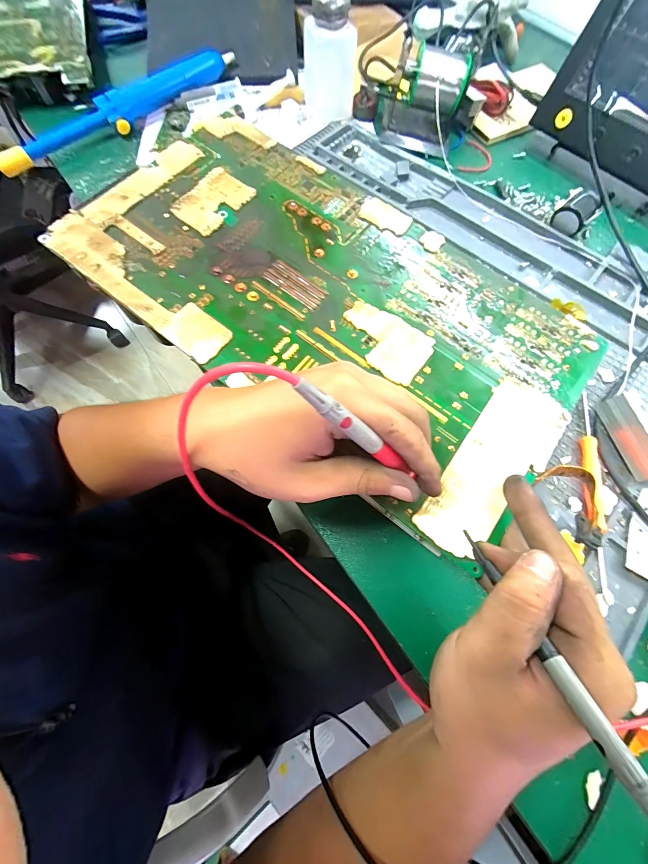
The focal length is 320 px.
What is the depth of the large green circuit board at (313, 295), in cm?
24.4
